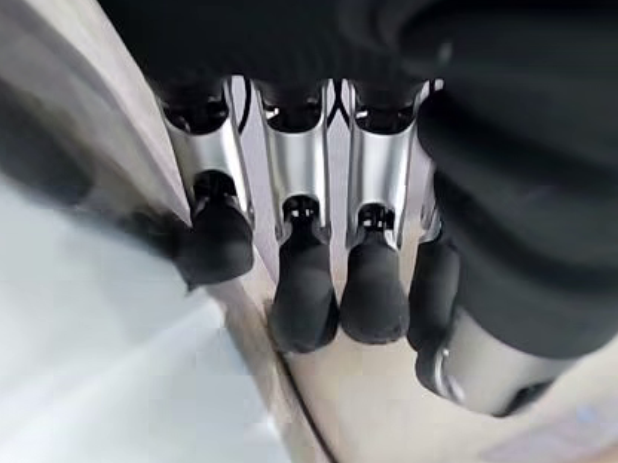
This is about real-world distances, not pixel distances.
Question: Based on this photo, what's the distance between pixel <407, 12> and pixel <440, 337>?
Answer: 7.5 centimeters

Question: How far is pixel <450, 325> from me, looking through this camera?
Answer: 9.6 centimeters

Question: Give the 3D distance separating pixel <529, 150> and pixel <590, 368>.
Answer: 14.9 centimeters

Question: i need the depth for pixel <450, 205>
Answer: 8.2 centimeters

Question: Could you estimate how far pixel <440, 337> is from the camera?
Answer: 11.1 centimeters

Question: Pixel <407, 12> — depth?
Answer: 6.4 centimeters

